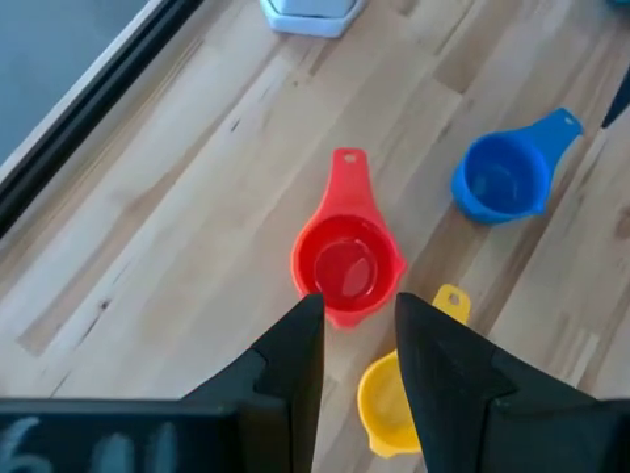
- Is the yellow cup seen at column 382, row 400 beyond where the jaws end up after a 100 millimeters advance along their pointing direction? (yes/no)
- yes
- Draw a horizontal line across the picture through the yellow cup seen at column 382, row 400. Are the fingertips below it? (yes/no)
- No.
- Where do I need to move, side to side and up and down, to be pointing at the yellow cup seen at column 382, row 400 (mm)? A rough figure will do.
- That's 37 millimeters to the right and 191 millimeters down.
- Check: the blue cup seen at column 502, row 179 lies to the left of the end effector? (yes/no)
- no
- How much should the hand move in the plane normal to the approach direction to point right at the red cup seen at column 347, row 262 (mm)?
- The in-plane displacement from the gripper axis to the red cup seen at column 347, row 262 amounts to 8 millimeters to the right and 89 millimeters down.
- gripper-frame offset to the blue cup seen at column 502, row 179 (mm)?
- In the end effector's own frame, reaching the blue cup seen at column 502, row 179 takes a move of 155 millimeters to the right, 27 millimeters down and 300 millimeters forward.
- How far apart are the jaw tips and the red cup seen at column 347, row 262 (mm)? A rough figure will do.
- My estimate: 260 millimeters.
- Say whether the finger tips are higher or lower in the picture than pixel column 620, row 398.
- In the picture, the finger tips appear higher than pixel column 620, row 398.
